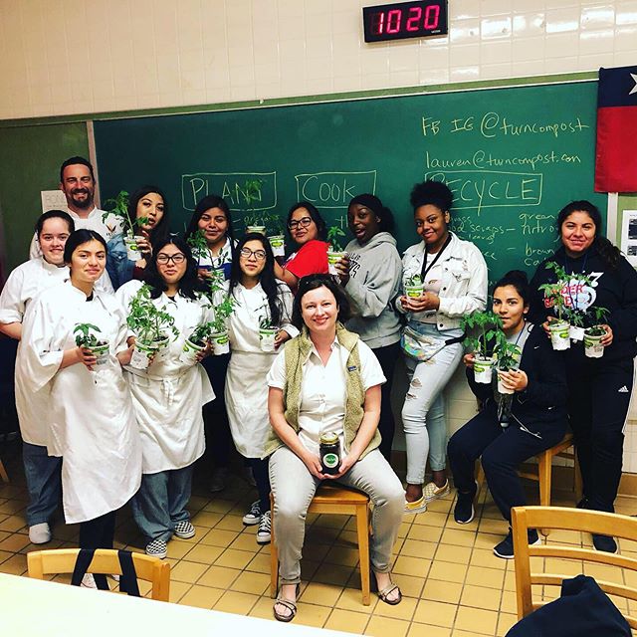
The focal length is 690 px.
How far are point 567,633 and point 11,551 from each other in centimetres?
302

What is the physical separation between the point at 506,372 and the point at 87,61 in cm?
327

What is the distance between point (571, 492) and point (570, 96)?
2138mm

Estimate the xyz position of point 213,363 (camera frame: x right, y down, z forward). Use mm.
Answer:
(-585, 252, 3822)

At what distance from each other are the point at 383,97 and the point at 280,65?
66cm

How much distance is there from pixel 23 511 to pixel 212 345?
1.61 metres

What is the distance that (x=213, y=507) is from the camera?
12.6ft

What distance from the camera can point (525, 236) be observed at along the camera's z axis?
376 cm

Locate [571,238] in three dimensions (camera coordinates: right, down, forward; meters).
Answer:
(1.24, -0.39, 3.37)

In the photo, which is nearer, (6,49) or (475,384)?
(475,384)

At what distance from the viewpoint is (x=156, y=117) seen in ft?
14.2

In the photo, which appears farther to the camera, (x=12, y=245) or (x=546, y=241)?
(x=12, y=245)

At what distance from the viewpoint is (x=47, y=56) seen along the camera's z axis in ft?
14.7

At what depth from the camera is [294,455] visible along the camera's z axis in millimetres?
2957

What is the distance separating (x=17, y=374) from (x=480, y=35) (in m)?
2.87

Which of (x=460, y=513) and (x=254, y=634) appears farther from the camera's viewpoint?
(x=460, y=513)

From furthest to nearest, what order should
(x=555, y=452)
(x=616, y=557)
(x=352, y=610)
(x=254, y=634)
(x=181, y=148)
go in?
1. (x=181, y=148)
2. (x=555, y=452)
3. (x=352, y=610)
4. (x=616, y=557)
5. (x=254, y=634)

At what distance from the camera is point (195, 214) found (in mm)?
3682

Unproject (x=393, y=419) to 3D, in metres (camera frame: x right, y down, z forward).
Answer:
(0.44, 0.59, 3.98)

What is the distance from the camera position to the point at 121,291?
3.27 m

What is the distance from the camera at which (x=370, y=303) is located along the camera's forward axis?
3629 mm

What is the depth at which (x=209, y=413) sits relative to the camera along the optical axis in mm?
3979

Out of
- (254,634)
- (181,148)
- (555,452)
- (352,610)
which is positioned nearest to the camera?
(254,634)
